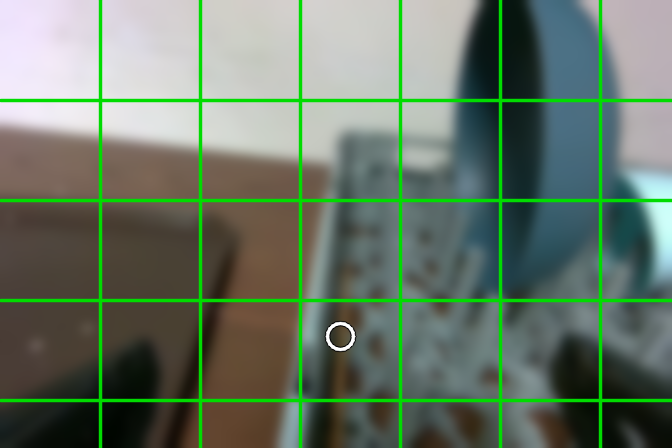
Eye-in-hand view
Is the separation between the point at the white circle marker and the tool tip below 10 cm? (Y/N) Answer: N
